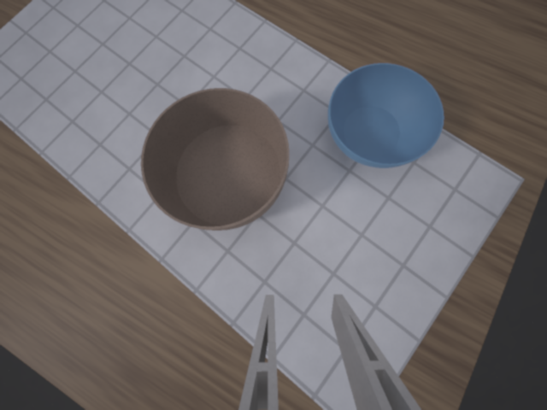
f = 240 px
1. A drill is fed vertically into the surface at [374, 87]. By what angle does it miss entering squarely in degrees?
52
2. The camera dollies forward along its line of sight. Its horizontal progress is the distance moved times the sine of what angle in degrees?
11
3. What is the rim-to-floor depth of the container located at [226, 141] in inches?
1.6
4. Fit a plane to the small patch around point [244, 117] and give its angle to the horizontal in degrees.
79
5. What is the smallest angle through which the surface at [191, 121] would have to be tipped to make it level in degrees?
81
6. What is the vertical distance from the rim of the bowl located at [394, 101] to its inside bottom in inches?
1.1
